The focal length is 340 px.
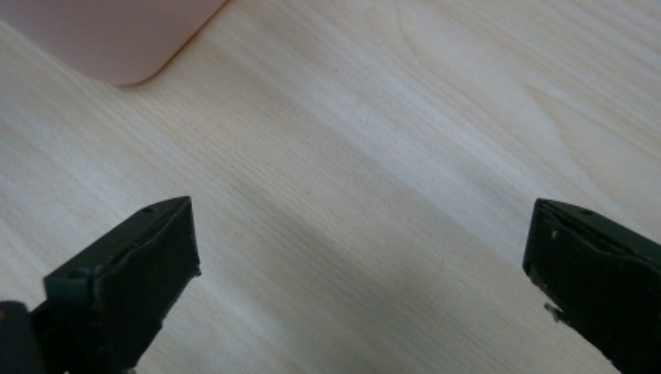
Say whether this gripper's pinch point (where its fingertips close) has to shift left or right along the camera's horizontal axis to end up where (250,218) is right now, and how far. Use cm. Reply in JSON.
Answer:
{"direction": "left", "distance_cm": 4.0}

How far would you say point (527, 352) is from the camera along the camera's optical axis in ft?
0.413

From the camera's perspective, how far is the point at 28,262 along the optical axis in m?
0.129

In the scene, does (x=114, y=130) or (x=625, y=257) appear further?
(x=114, y=130)

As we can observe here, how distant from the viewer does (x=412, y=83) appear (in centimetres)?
14.6

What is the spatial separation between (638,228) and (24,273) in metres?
0.242

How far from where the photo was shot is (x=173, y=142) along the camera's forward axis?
0.139 m

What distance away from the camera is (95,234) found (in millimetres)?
132

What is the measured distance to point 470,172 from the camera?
0.139m

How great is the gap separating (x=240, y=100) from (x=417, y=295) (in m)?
0.107

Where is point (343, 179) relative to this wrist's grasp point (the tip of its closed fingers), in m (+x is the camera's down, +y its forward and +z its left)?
(-0.009, 0.025, 0.003)

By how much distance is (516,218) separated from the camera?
0.445 ft

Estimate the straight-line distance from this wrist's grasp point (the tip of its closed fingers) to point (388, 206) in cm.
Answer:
2.8

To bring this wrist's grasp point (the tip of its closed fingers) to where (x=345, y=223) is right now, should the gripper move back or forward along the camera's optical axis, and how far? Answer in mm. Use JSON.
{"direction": "forward", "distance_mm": 22}

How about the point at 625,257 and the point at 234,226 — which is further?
the point at 234,226

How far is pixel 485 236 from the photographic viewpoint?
13.4 centimetres

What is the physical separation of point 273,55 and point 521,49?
0.110 meters

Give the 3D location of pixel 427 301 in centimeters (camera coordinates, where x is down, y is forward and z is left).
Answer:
(4.4, 12.9, -3.7)

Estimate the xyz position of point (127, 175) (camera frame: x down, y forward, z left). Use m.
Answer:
(-0.005, 0.136, 0.082)

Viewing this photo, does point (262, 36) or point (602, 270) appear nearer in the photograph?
point (602, 270)

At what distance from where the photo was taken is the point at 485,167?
140mm

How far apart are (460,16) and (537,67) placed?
0.134 ft

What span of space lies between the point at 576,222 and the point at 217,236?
0.115 metres

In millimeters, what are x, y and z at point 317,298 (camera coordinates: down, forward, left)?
(43, 129, 5)

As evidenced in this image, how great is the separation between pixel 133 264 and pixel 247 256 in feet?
0.224
